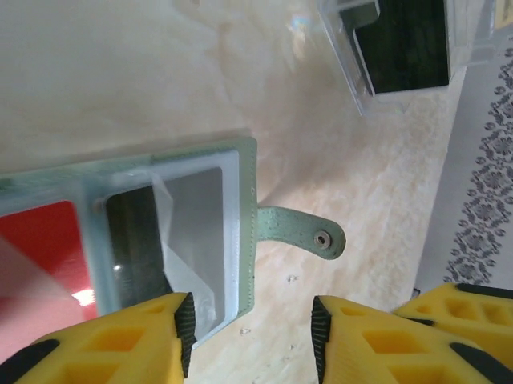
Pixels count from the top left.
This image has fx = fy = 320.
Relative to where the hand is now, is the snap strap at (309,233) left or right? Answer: The answer is right.
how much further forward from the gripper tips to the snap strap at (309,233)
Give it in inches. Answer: Looks like 2.9 inches.
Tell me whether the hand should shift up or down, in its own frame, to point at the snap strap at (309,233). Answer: It's down.
